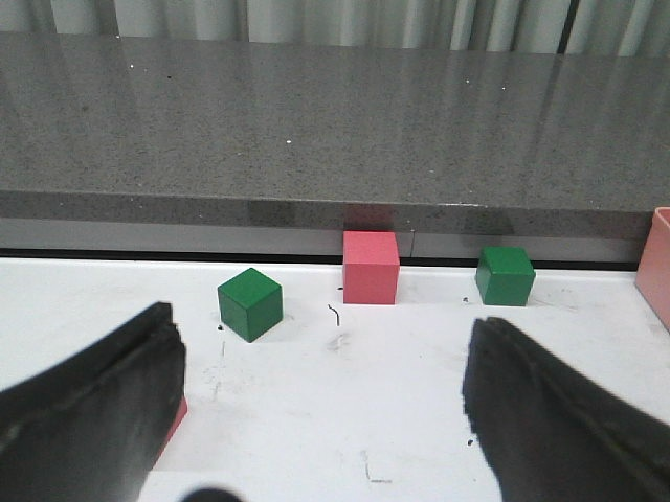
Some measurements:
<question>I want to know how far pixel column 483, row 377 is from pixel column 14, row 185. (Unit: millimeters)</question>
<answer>They're about 631 millimeters apart.</answer>
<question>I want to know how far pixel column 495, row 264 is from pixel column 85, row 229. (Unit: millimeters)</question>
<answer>They're about 481 millimeters apart.</answer>
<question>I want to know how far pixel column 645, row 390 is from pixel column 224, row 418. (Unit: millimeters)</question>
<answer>They're about 398 millimeters apart.</answer>
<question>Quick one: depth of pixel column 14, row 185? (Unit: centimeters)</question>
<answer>59.1 centimeters from the camera.</answer>
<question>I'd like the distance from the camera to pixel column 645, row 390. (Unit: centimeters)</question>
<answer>Somewhere near 49.7 centimeters.</answer>
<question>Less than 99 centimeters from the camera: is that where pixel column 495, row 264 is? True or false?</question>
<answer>True</answer>
